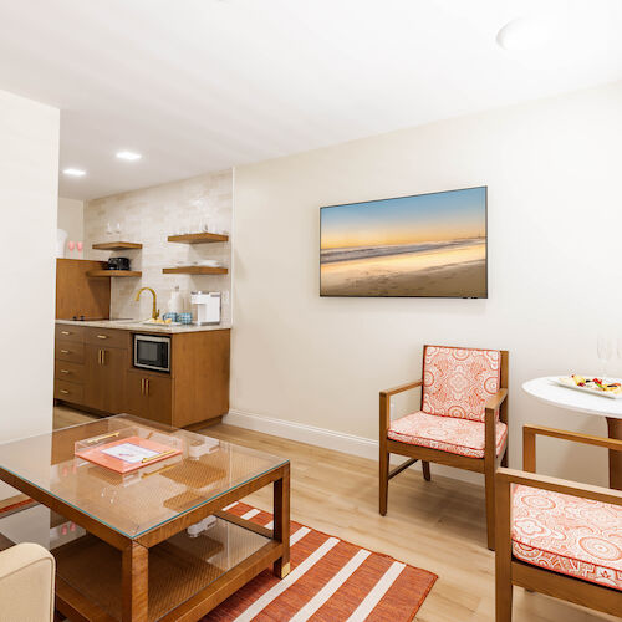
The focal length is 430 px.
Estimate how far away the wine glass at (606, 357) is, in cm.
220.3
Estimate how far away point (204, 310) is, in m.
4.129
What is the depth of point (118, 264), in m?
5.090
